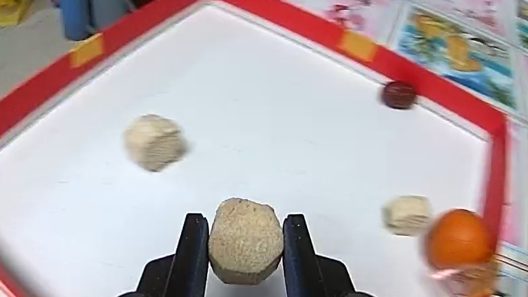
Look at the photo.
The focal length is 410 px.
Question: I'm about to grab the pale rough round fruit at (156,143). How wide is it? Report lengths in mm.
Answer: 29

